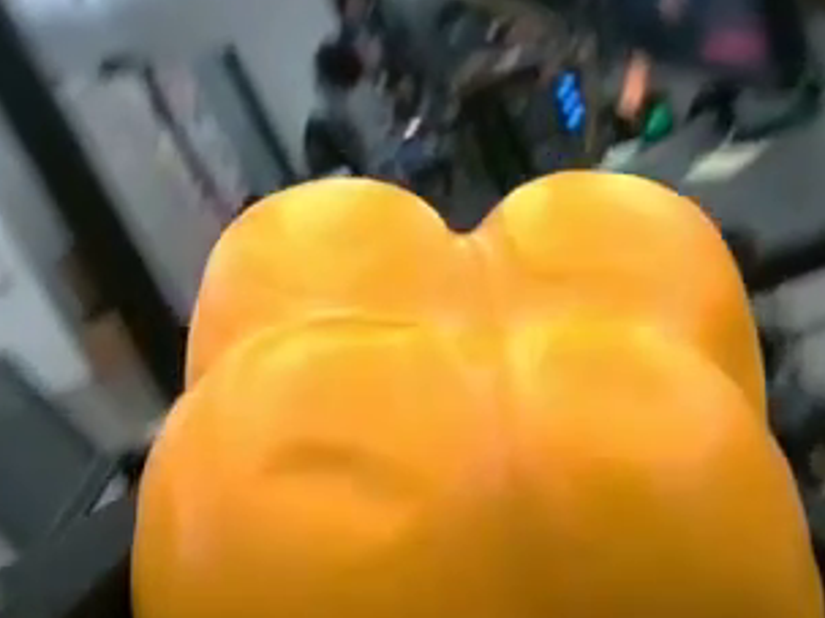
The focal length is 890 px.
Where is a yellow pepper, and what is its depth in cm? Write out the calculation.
Pixel: (483, 605)
Endpoints: (142, 499), (796, 499)
Size in the image = 796 - 142 = 654 px
Actual size: about 5.6 cm
Distance = focal length * actual size / size in the image = 890 * 5.6 / 654 = 7.6 cm
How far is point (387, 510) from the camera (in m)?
0.069
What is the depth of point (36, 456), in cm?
153.0
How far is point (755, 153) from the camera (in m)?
1.185
